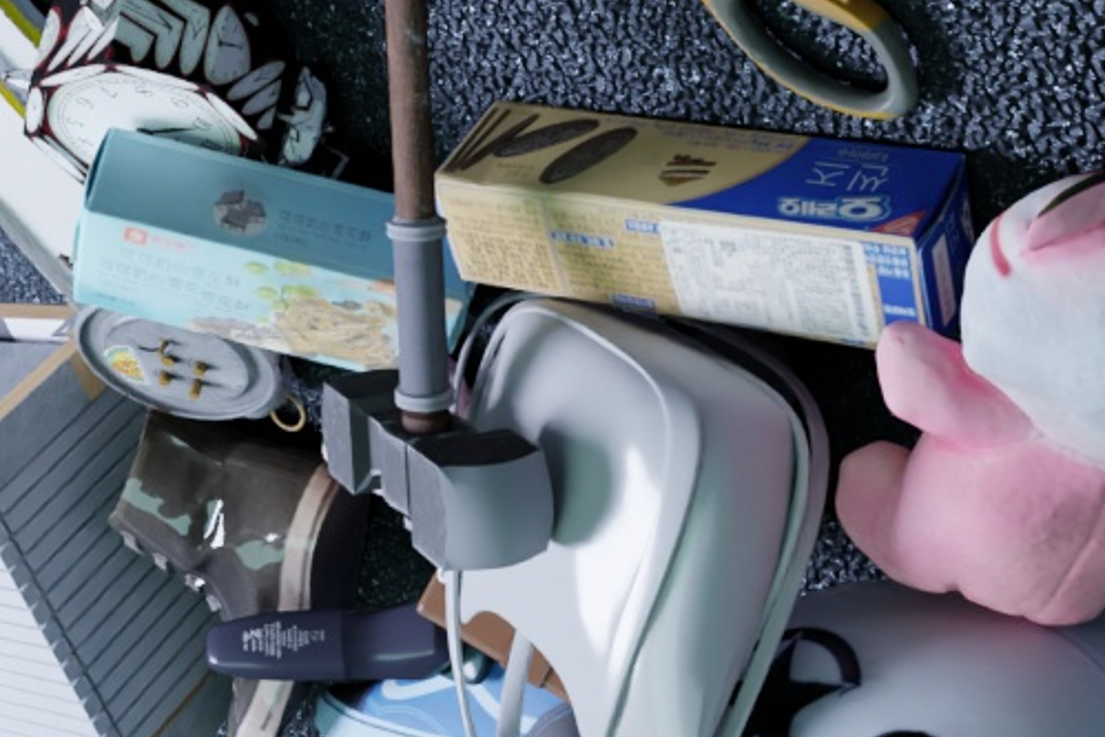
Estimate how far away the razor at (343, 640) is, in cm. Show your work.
Edges: (207, 651), (446, 642)
Physical size parallel to the image plane ≈ 11.9 cm
Size in pixels = √((446 − 207)² + (651 − 642)²) = 239 px
Focal length ≈ 2030 px
Depth = focal length × physical size ÷ size in pixels = 2030 × 11.9 ÷ 239 = 101.1 cm
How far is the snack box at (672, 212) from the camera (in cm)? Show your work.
Edges: (436, 191), (969, 253)
Physical size parallel to the image plane ≈ 20.9 cm
Size in pixels = √((969 − 436)² + (253 − 191)²) = 537 px
Depth = focal length × physical size ÷ size in pixels = 2030 × 20.9 ÷ 537 = 79.0 cm
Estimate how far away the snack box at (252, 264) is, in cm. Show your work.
Edges: (78, 215), (396, 295)
Physical size parallel to the image plane ≈ 14.6 cm
Size in pixels = √((396 − 78)² + (295 − 215)²) = 328 px
Depth = focal length × physical size ÷ size in pixels = 2030 × 14.6 ÷ 328 = 90.4 cm
